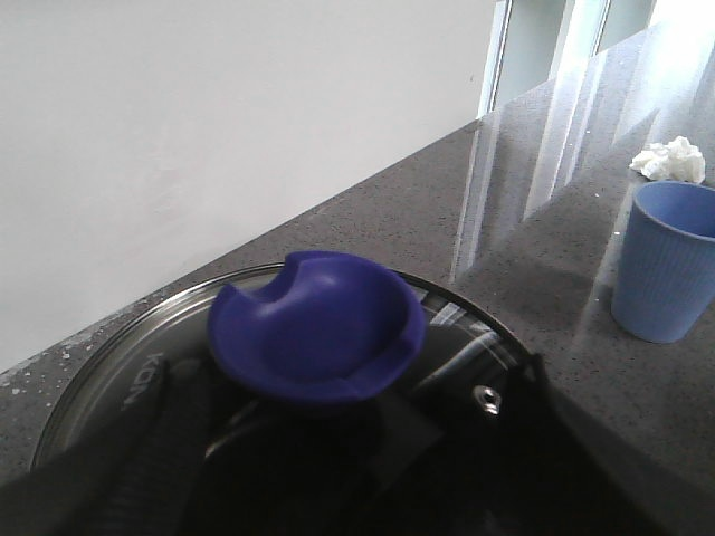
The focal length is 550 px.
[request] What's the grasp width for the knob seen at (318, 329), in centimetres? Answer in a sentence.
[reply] The knob seen at (318, 329) is roughly 6.3 centimetres across.
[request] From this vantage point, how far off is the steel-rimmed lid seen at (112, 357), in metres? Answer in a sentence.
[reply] The steel-rimmed lid seen at (112, 357) lies at roughly 0.216 metres from the camera.
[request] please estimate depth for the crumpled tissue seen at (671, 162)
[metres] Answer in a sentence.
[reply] In this image, the depth of the crumpled tissue seen at (671, 162) is roughly 0.621 metres.
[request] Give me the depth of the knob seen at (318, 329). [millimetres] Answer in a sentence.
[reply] From the lens, the knob seen at (318, 329) is about 171 millimetres away.
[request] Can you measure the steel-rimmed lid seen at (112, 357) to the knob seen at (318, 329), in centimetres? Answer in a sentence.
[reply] As the crow flies, the steel-rimmed lid seen at (112, 357) to the knob seen at (318, 329) is 9.7 centimetres.
